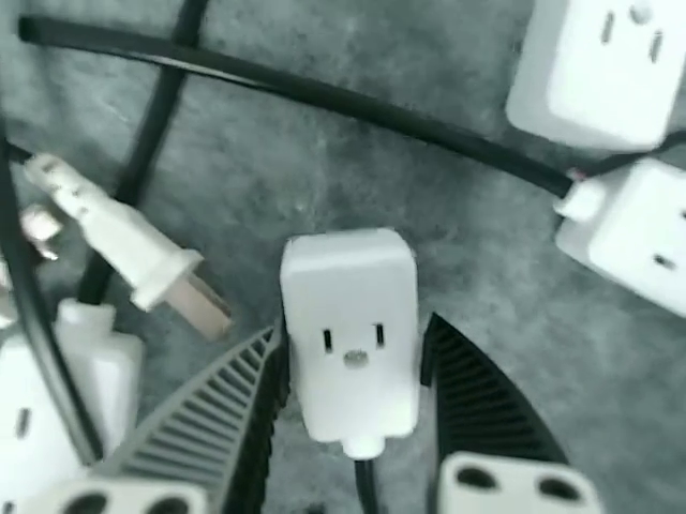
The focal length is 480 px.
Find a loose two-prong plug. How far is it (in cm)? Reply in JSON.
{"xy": [128, 241], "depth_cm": 10.3}
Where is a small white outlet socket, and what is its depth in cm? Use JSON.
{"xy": [349, 322], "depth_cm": 10.5}
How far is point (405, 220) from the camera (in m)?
0.127
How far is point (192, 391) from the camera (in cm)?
9.5
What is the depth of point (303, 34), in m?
0.113
